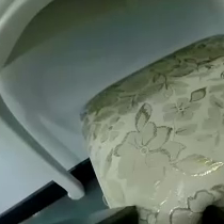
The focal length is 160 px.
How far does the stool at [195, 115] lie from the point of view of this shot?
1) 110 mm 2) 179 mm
1)

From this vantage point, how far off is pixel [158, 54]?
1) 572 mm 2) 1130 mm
1)

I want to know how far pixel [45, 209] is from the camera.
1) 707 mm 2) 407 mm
1)

